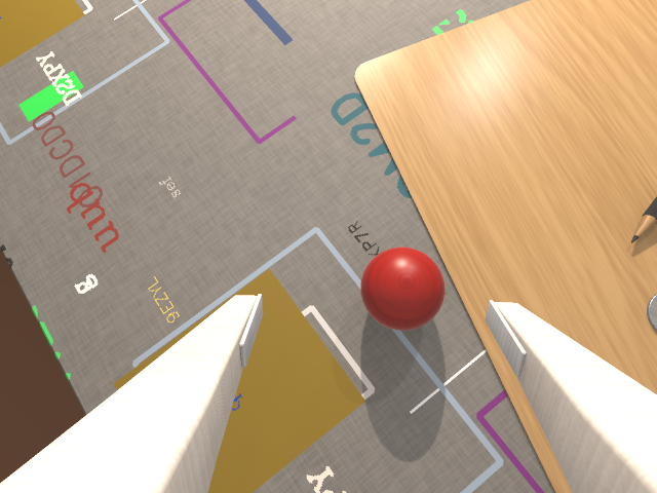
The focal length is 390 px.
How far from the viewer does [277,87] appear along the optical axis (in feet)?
0.877

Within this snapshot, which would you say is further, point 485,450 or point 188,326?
point 188,326

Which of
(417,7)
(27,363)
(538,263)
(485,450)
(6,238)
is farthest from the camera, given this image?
(27,363)

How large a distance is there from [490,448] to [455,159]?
0.162 m

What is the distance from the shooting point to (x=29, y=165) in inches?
10.40

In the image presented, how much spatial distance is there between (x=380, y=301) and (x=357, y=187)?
0.084 meters

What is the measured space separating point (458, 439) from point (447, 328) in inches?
2.21

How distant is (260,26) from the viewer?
0.927 feet

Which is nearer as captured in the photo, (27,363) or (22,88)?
(22,88)

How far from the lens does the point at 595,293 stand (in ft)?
0.708

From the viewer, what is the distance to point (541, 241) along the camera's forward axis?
225mm

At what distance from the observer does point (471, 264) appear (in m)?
0.225

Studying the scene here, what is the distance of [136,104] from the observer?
272 millimetres

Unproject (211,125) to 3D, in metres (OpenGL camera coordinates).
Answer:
(-0.078, 0.080, -0.263)

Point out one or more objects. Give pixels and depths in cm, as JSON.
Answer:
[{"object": "ball", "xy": [402, 289], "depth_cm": 18.3}]

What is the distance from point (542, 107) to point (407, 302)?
16.4 cm

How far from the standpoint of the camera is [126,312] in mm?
233

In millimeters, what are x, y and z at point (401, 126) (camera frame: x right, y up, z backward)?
(47, 76, -251)
